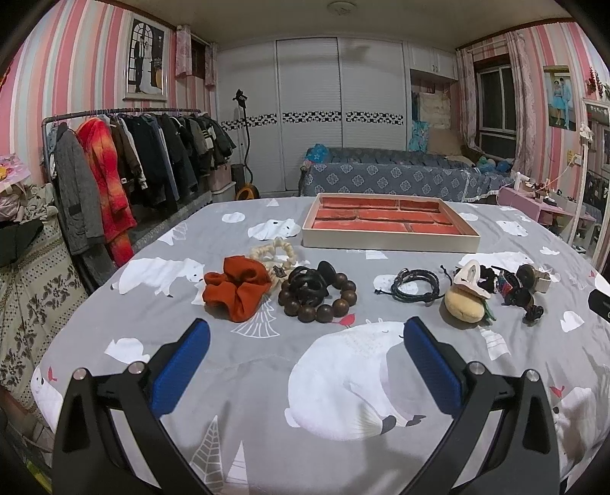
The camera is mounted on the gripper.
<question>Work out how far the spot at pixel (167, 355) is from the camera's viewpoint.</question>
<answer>7.2 cm.</answer>
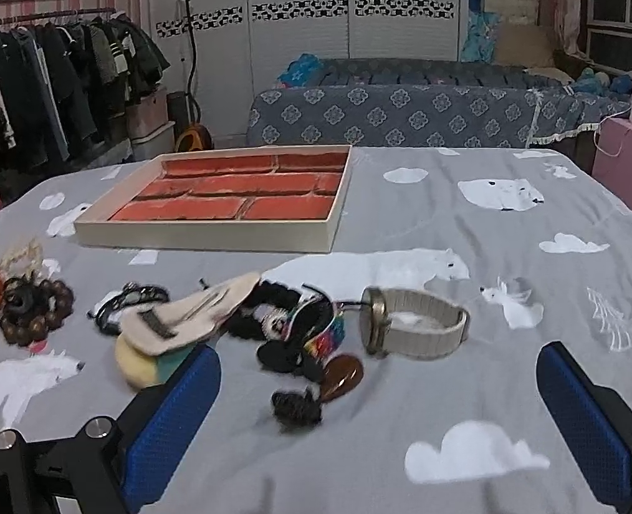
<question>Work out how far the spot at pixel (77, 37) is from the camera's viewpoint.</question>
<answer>158.2 cm.</answer>
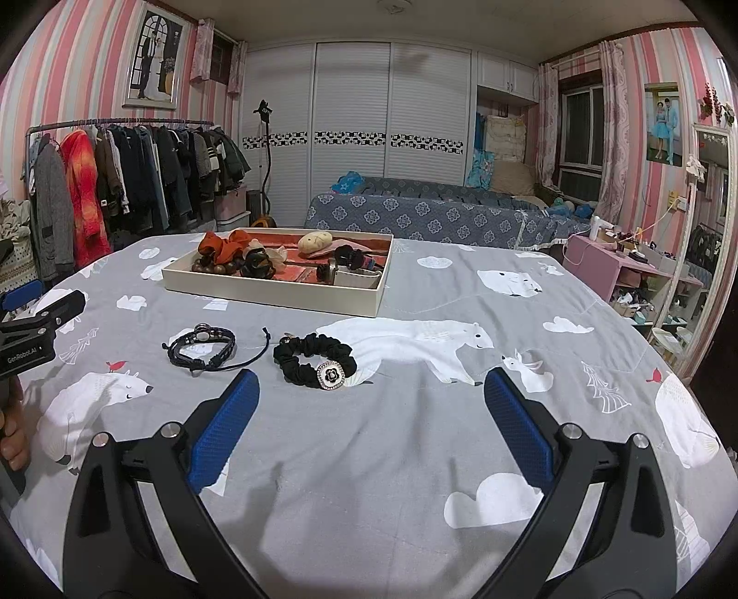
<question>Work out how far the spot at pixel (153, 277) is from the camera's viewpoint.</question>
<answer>38.8 cm.</answer>
